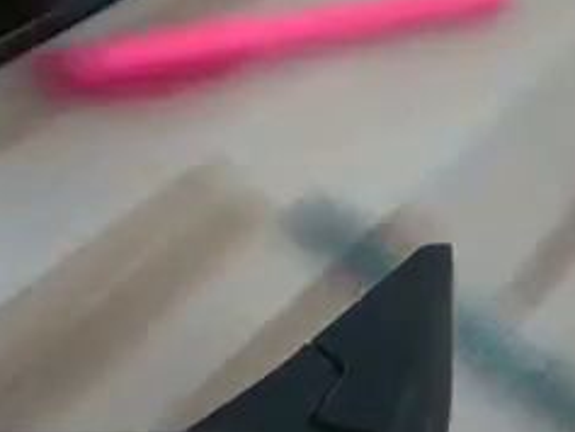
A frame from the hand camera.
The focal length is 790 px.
Q1. Say whether the spot at x=430, y=205 is located less than 10cm from the camera that shot this.
A. Yes B. No
A1. B

Q2. What's the range from the camera to the spot at x=61, y=387?
A. 8.3cm B. 18.3cm C. 5.6cm D. 12.3cm
A2. B

Q3. Which object has the greater depth, the spot at x=345, y=355 or the spot at x=132, y=391?
A. the spot at x=345, y=355 B. the spot at x=132, y=391
A3. B

